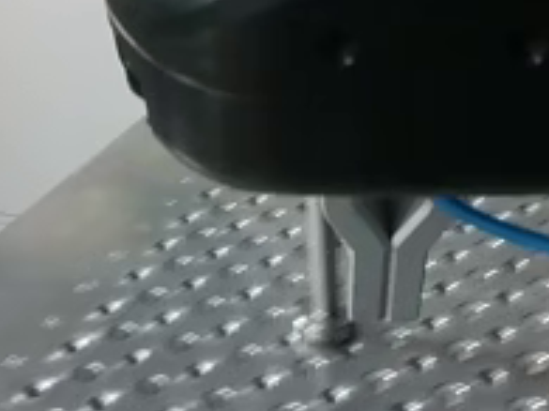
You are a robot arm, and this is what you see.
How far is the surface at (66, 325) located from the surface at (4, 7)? I get 1.285m.
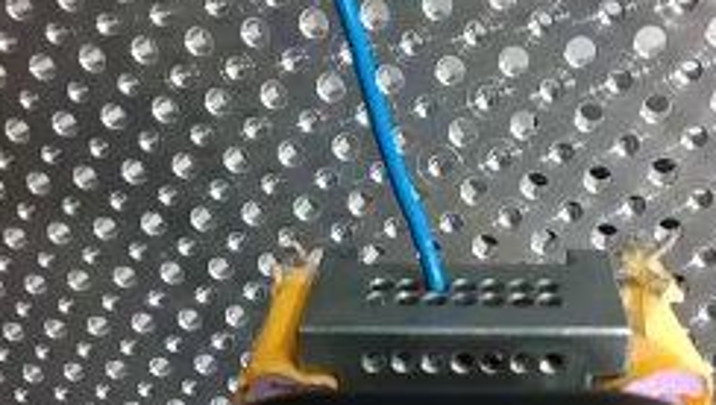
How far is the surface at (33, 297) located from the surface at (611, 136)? I get 0.233m.
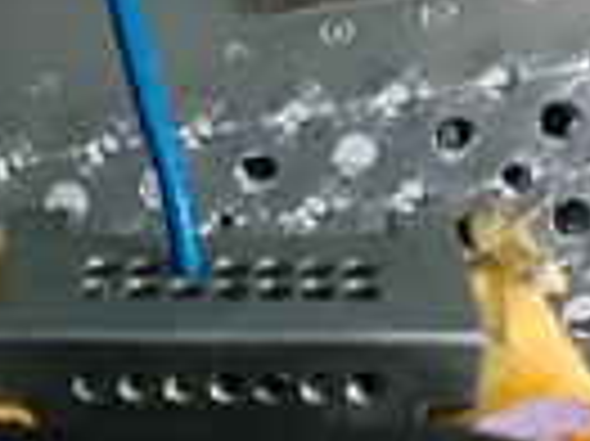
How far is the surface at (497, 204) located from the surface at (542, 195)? I get 0.010m.
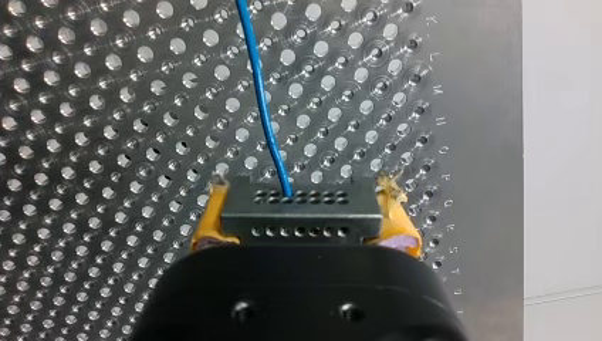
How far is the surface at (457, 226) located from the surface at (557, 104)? I get 0.753m.
